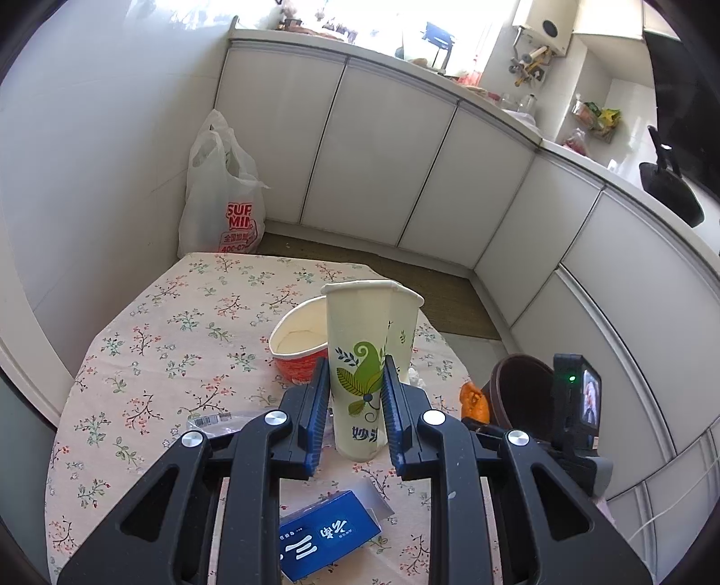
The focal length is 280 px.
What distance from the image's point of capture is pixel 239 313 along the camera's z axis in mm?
408

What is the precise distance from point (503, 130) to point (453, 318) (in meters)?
0.778

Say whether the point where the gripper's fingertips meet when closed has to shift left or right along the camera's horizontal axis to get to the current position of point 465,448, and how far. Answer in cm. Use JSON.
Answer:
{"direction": "right", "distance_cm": 3.0}

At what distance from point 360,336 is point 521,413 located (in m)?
0.649

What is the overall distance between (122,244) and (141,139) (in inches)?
9.57

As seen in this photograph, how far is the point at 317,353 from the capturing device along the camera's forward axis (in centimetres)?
29.6

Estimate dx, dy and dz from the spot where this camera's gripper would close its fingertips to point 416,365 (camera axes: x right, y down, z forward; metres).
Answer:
(0.102, 0.076, 0.308)

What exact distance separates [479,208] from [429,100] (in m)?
0.493

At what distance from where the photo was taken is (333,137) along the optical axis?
82.6 cm

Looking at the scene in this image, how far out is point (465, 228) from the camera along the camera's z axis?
1097 millimetres

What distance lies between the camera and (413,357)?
0.450 m

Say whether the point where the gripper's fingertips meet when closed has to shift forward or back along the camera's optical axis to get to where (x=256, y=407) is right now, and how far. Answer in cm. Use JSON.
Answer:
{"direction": "forward", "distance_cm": 17.5}

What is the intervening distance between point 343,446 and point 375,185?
978 millimetres

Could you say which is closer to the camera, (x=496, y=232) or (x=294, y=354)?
(x=294, y=354)

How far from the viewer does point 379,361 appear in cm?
10.6

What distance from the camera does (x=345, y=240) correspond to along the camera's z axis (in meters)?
1.122

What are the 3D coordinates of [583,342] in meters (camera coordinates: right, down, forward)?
(0.683, 0.133, 0.613)

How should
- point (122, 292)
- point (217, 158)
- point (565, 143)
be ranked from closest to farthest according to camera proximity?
point (122, 292) < point (217, 158) < point (565, 143)

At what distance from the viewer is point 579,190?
659 mm

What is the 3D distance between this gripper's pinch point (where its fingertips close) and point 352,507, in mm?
184

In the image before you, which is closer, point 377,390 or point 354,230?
point 377,390

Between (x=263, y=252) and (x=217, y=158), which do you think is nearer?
(x=217, y=158)

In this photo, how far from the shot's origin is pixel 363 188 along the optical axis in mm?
964

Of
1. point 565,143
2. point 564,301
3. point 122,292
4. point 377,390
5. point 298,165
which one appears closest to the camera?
point 377,390

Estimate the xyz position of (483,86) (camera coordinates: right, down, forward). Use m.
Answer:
(0.723, -1.185, 1.089)

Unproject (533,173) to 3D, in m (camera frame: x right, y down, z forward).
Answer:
(0.736, -0.513, 0.883)

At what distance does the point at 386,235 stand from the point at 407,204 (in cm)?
15.5
